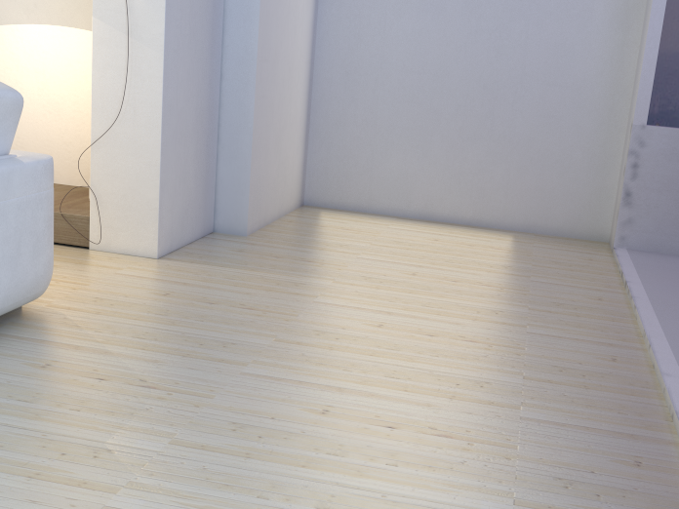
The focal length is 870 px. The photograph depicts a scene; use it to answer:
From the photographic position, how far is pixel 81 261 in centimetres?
398

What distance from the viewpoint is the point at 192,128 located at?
4.35 m

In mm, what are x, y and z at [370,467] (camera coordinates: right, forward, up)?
(79, 2221, -549)

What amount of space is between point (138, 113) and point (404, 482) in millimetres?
2468

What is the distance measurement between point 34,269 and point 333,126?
2.98 metres

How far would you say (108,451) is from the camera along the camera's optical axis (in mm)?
2200

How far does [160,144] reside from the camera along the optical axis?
401cm

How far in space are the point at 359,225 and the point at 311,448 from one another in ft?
10.3

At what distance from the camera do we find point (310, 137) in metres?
5.80

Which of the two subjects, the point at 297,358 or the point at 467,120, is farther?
the point at 467,120

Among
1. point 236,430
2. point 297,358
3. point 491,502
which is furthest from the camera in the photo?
point 297,358

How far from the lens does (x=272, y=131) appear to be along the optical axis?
197 inches

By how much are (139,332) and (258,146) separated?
1.91 m

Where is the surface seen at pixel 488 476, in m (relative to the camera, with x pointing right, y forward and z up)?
(0.39, 2.22, -0.57)

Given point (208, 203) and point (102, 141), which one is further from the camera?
point (208, 203)

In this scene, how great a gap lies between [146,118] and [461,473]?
96.6 inches

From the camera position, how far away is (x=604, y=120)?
5341 mm

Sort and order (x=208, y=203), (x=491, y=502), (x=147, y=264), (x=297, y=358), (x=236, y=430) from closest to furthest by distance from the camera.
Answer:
1. (x=491, y=502)
2. (x=236, y=430)
3. (x=297, y=358)
4. (x=147, y=264)
5. (x=208, y=203)

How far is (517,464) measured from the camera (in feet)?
7.54

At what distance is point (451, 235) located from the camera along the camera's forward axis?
5.29 meters

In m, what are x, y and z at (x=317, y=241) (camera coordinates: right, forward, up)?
(-0.12, 4.81, 0.07)

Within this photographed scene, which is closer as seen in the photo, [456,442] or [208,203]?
[456,442]

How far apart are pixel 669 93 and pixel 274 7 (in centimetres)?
570
